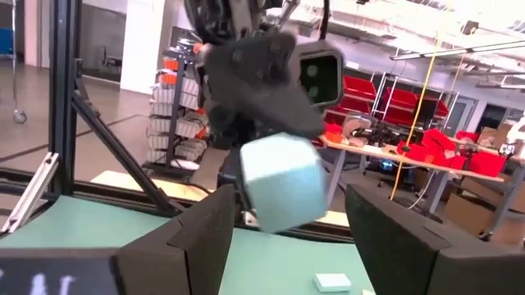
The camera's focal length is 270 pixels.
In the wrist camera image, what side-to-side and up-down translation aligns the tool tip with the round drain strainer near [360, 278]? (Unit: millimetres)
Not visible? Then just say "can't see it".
can't see it

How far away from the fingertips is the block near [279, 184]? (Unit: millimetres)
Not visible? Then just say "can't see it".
7 millimetres

